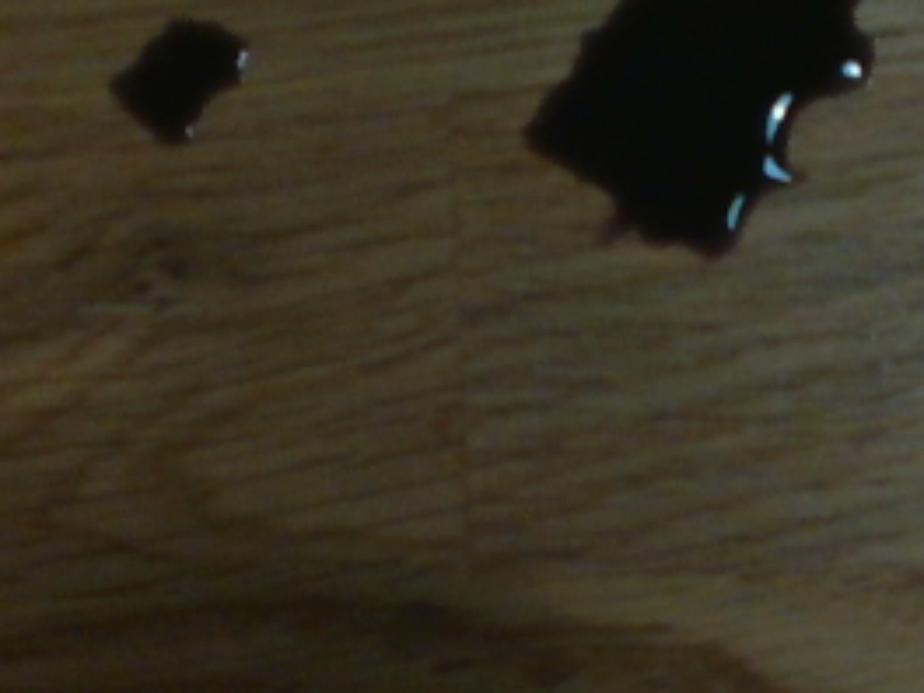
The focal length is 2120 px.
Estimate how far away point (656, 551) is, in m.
0.224
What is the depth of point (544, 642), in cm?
22.3
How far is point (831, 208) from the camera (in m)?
0.225
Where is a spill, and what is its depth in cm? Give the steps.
Location: (673, 110)
Endpoints: (623, 0), (786, 149)
Size in the image = √((786 - 623)² + (149 - 0)²) = 221 px
True size ≈ 2.4 cm
Distance from the camera = focal length × true size / size in the image = 2120 × 2.4 / 221 = 23.0 cm
